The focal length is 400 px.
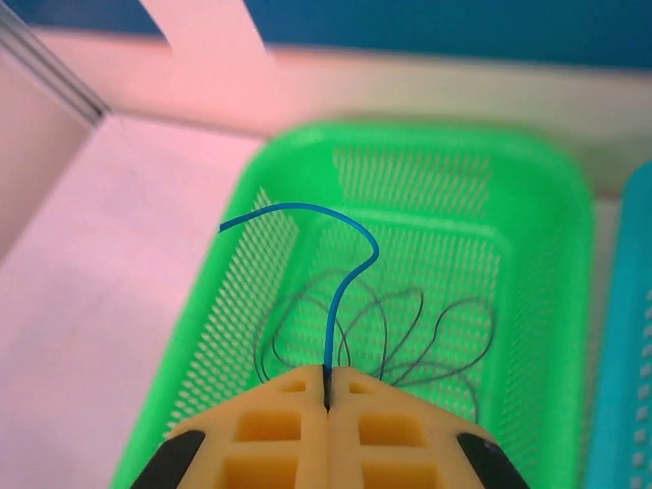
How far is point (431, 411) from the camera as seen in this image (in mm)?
71

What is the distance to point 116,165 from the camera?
21.66 inches

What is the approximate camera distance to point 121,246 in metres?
0.485

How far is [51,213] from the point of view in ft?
1.798

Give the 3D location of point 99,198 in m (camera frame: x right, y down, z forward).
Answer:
(-0.301, -0.062, 0.533)

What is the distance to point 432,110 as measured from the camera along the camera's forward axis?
0.345m

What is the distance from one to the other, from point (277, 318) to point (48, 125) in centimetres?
49.9

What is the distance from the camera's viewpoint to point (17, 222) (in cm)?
59.1

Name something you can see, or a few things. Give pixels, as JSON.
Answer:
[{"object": "blue cable", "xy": [331, 306]}]

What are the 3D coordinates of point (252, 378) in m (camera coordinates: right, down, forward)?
(-0.064, 0.119, 0.356)

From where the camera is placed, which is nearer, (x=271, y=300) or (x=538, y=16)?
(x=538, y=16)

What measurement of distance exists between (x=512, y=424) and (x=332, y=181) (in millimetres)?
241

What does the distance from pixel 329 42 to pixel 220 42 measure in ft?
0.396

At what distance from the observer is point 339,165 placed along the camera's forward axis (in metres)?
0.359

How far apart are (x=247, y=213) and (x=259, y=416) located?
0.274 m

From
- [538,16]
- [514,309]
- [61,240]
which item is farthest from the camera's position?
[61,240]

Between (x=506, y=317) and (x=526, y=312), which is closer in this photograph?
(x=526, y=312)

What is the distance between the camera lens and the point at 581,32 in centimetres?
23.6
